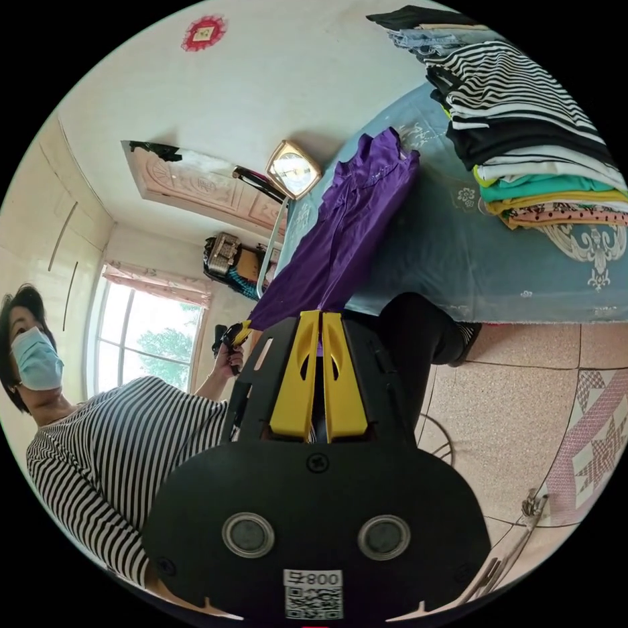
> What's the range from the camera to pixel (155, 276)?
9.4ft
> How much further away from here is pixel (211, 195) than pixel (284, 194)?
1.0ft
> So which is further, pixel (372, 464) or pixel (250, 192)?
Pixel (250, 192)
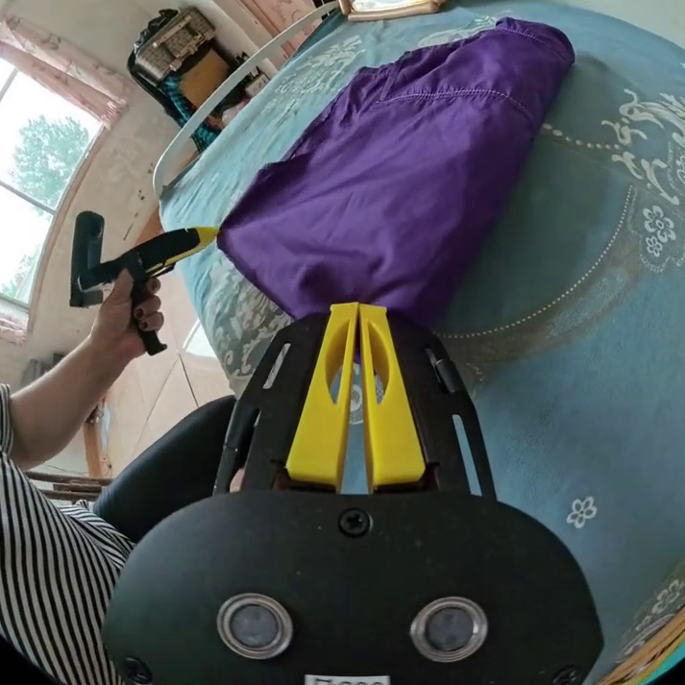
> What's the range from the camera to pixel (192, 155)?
7.7ft
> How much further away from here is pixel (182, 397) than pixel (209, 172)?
3.3ft
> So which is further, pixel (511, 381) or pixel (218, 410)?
Pixel (218, 410)
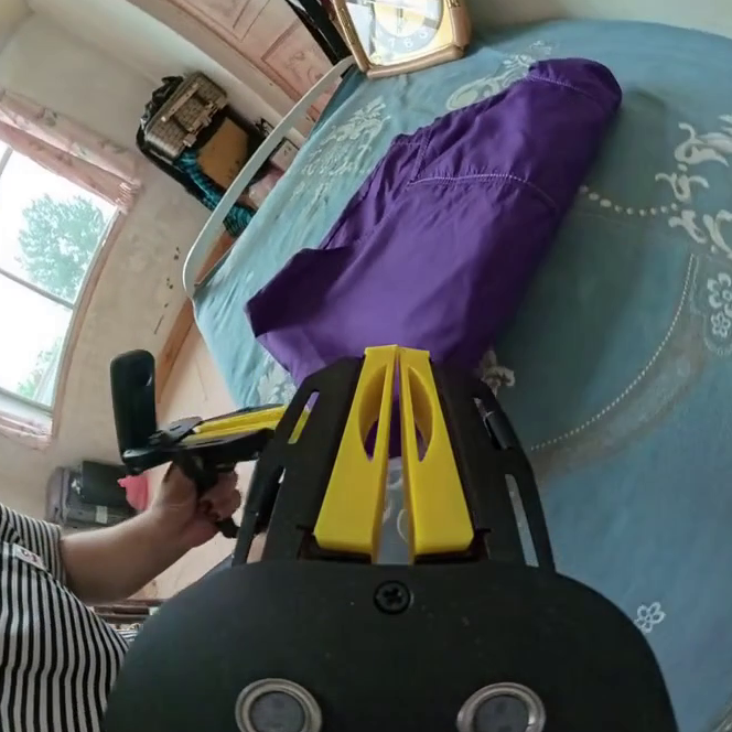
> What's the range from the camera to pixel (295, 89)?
4.9ft
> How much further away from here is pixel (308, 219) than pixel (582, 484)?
1.5ft
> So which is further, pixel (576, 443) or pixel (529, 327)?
Pixel (529, 327)
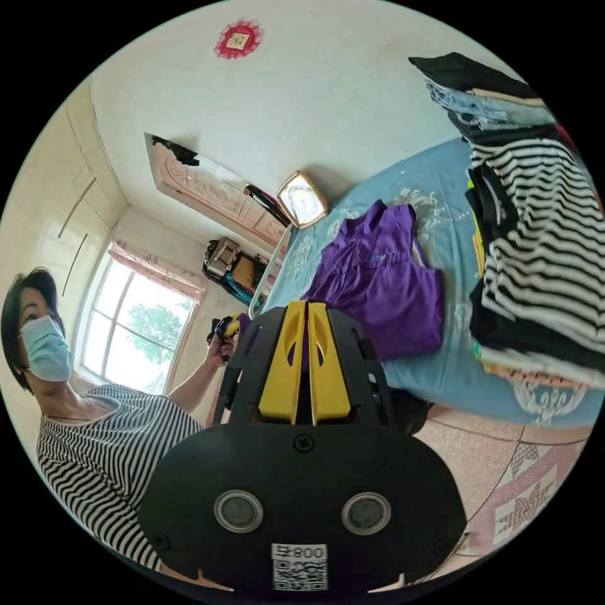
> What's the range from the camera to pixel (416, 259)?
1.7ft
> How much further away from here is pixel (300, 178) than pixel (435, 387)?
2.7ft
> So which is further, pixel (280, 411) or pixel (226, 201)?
Pixel (226, 201)
